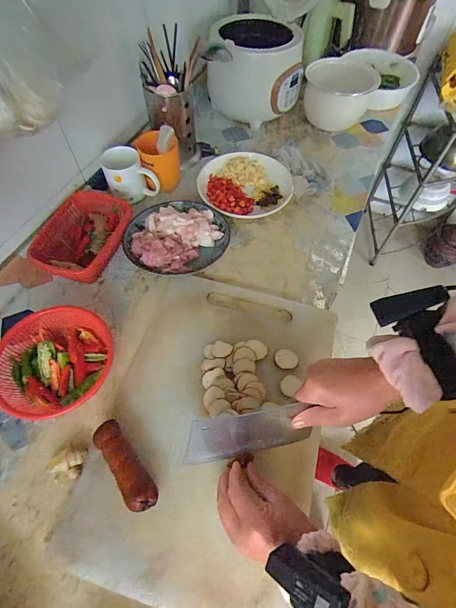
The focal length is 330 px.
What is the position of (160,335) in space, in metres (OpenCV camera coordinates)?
(-0.113, 0.053, 0.549)

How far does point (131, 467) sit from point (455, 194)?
179.4 centimetres

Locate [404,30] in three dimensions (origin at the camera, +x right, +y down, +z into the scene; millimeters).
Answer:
(545, -843, 1008)

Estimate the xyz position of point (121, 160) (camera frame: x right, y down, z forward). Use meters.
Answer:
(-0.223, -0.302, 0.687)

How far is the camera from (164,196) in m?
0.738

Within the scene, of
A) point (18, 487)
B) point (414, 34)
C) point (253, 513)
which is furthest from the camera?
point (414, 34)

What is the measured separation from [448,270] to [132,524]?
1.857m

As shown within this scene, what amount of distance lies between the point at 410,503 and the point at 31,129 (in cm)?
66.5

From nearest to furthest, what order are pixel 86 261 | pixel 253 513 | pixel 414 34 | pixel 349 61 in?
pixel 253 513 → pixel 86 261 → pixel 349 61 → pixel 414 34

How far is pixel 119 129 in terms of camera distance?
0.750 m

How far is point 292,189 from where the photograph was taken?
2.302 ft

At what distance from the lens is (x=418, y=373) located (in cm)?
31.4

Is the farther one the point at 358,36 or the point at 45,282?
the point at 358,36

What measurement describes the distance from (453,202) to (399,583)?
1.726m

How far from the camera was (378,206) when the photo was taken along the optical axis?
5.789 ft

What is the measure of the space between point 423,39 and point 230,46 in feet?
2.639

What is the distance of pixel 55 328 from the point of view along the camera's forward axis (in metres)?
0.539

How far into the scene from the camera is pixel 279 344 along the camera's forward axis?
532mm

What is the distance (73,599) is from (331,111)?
1.062 metres

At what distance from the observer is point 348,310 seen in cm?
172.2

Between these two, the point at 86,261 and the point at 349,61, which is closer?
the point at 86,261

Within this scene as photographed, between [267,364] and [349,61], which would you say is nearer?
[267,364]

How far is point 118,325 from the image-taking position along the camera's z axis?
572 millimetres
